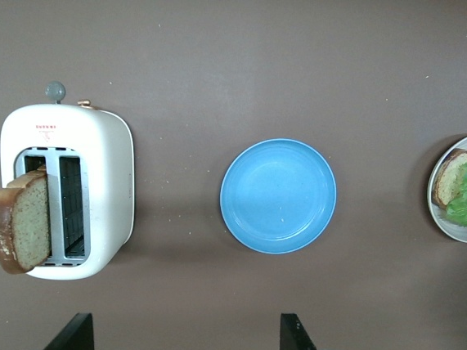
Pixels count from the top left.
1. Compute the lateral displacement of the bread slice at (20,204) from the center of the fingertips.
Left by 18.7 cm.
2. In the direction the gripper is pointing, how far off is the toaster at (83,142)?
22.3 cm.
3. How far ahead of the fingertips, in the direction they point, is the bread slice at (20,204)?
17.2 cm.
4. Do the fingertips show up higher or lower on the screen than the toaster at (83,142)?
Lower.
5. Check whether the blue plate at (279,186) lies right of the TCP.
Yes.
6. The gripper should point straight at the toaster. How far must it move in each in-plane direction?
Left by 13.9 cm / up by 11.1 cm.
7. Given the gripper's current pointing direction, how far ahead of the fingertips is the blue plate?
39.2 cm.
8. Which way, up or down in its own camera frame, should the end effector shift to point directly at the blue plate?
Up.
